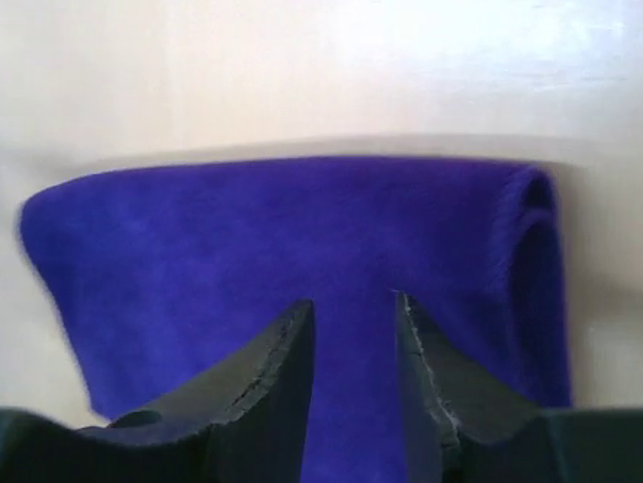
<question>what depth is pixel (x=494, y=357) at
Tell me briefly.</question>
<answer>Judging by eye, pixel (x=494, y=357) is 6.0 in from the camera.</answer>
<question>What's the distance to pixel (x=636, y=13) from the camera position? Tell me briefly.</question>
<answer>The photo places pixel (x=636, y=13) at a depth of 5.0 in.</answer>
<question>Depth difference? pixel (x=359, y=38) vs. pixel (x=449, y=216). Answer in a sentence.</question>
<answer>The distance from the camera to pixel (x=359, y=38) minus the distance to pixel (x=449, y=216) comes out to 1.3 in.</answer>
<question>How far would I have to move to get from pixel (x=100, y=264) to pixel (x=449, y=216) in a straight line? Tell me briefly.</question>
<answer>Straight-line distance, pixel (x=100, y=264) to pixel (x=449, y=216): 7.7 in.</answer>
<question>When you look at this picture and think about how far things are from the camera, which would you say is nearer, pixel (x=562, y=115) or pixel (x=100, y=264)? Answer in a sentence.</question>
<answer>Measured from the camera, the closer of pixel (x=562, y=115) and pixel (x=100, y=264) is pixel (x=562, y=115).</answer>
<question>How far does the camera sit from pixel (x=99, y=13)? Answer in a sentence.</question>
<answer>Seen from the camera, pixel (x=99, y=13) lies at a depth of 11.3 in.</answer>
